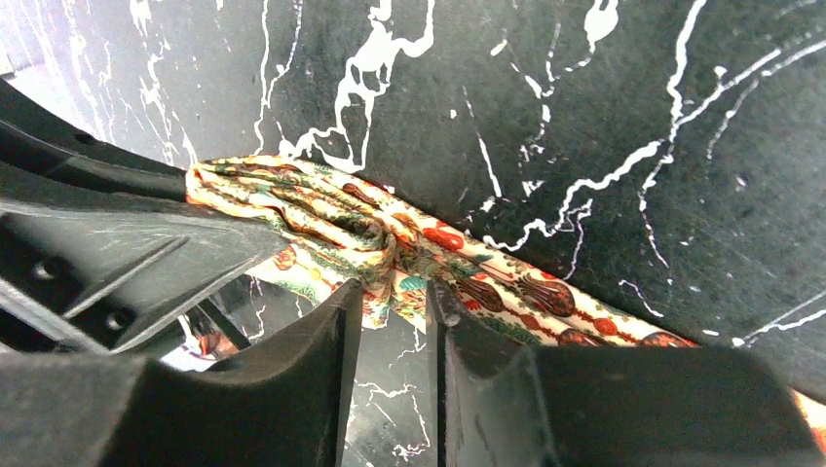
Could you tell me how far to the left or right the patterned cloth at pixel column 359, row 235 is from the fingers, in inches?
Left by 0.4 in.
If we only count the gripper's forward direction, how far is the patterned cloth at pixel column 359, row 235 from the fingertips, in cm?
~1.1 cm.
